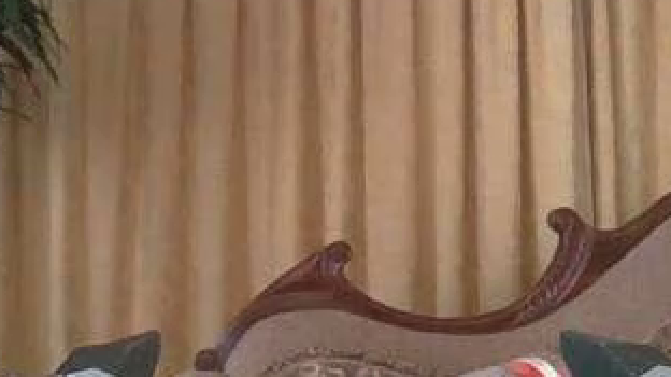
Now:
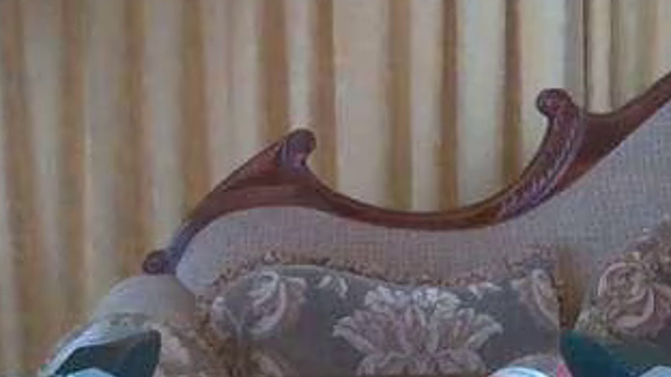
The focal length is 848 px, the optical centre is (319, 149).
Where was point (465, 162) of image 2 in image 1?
[485, 277]
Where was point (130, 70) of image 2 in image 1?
[181, 191]
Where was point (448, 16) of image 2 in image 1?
[468, 146]
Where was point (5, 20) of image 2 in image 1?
[73, 145]
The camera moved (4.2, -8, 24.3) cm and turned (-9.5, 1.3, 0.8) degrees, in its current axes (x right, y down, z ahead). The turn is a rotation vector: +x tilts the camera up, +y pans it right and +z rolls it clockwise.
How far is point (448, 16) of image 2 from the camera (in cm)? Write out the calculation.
In image 1: (468, 146)
Lens distortion: small
With the camera's turn undone = (468, 146) rotated by (9.5, -1.3, -0.8) degrees = (449, 2)
Shift in y = 2 - 16 = -14 px
Pixels from centre = 2 - 149 = -147 px
Depth = (focal length · move down - pixels from centre · move ahead) / shift = (848 · (-8) - (-147) · 24.3) / (-14) = (-6784 - (-3572.1)) / (-14) = -3211.9 / (-14) = 229.4 cm
